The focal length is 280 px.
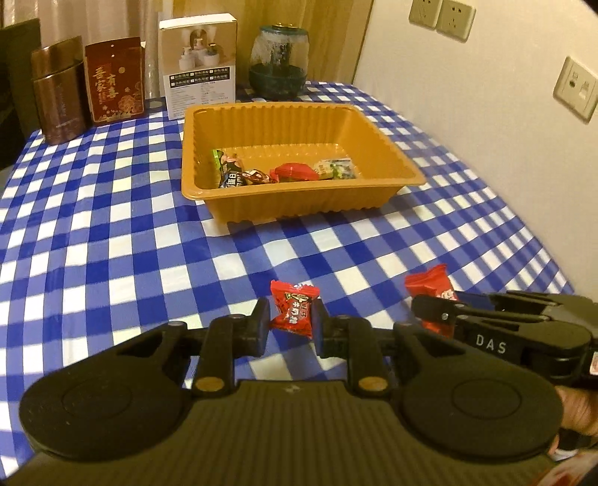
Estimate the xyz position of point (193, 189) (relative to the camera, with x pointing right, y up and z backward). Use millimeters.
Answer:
(-89, 42, -240)

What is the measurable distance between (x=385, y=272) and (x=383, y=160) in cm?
16.7

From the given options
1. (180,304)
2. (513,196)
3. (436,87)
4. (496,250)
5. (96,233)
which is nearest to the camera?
(180,304)

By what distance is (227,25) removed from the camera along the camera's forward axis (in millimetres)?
368

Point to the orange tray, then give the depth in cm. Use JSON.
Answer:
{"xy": [299, 202], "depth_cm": 30.1}

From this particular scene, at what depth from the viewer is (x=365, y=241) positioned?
0.316m

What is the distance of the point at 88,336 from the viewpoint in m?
0.189

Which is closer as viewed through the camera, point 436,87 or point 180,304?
point 180,304

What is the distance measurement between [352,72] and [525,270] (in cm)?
69.3

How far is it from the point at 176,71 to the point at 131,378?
49.9cm

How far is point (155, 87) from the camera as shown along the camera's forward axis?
1.648ft

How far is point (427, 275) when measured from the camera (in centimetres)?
21.5

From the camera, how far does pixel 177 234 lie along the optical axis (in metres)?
0.286

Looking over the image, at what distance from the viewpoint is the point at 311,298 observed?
0.160 m

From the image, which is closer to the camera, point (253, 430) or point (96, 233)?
point (253, 430)

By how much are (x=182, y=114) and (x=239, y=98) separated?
0.141 meters

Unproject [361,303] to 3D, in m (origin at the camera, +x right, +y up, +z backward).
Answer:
(0.068, -0.065, -0.259)

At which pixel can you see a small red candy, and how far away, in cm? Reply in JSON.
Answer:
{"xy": [293, 308], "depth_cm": 15.6}

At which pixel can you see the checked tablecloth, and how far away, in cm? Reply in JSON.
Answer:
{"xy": [111, 232], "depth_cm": 27.1}

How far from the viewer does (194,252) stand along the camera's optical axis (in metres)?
0.275
